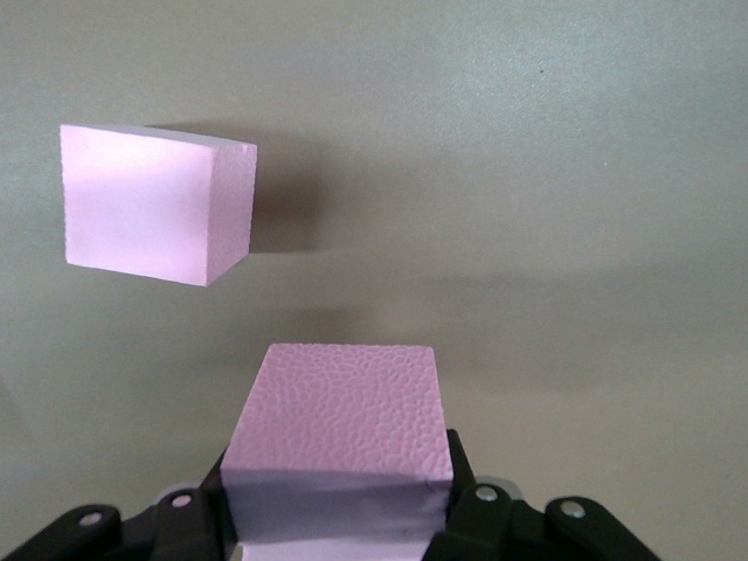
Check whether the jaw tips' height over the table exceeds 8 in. No.
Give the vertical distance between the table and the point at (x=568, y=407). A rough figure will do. 0 in.
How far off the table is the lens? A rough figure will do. 9 in.
